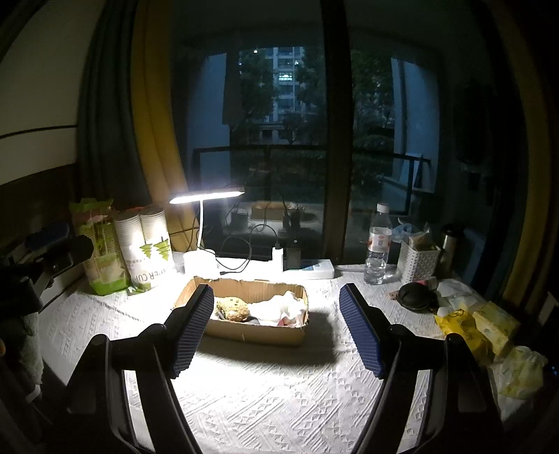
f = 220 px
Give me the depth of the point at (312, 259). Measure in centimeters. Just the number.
70.8
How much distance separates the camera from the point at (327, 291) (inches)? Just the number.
21.2
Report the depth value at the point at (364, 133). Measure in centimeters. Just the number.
59.0
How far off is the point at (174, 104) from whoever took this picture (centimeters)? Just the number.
58.5
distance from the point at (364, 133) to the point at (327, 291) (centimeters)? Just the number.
48.6
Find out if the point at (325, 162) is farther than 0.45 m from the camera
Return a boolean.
true
